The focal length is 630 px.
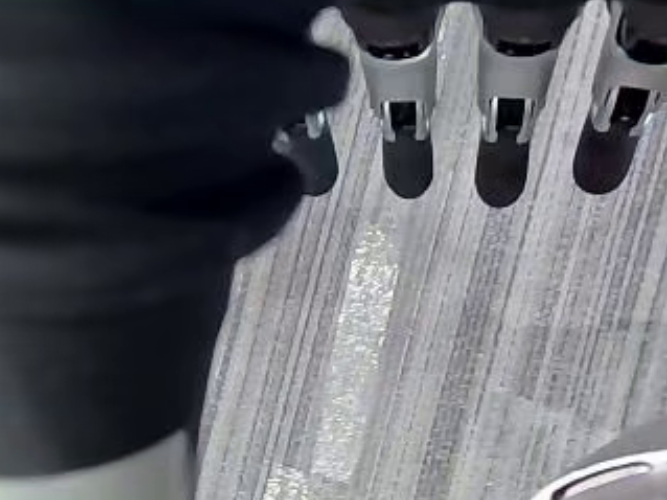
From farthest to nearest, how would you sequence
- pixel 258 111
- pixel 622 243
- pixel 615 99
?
pixel 622 243
pixel 615 99
pixel 258 111

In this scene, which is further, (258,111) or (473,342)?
(473,342)

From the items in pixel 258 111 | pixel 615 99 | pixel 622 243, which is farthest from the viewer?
pixel 622 243

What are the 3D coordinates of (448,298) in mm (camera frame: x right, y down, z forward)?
(108, 45, 582)

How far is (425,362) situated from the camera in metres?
0.583

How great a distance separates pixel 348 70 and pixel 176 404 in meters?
0.042

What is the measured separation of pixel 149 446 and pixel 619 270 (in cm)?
51.9

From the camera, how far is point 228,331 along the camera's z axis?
68.3 cm

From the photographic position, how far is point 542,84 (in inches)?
5.74

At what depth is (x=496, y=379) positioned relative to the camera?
1.805ft

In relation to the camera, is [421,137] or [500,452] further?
[500,452]

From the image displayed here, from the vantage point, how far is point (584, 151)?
0.161 meters

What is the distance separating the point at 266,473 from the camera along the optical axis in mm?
640

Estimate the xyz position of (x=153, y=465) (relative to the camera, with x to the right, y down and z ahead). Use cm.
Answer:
(-2.0, 2.5, 7.2)

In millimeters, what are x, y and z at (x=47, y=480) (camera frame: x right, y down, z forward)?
(-29, 24, 66)

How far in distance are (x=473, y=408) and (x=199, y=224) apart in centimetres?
53.3

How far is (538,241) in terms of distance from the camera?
21.79 inches

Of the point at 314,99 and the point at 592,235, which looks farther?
the point at 592,235

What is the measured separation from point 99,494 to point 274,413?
59.5 cm

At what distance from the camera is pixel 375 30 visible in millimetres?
130

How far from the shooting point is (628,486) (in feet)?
0.393

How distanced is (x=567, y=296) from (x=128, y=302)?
0.524 metres

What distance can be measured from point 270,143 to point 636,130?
0.114m
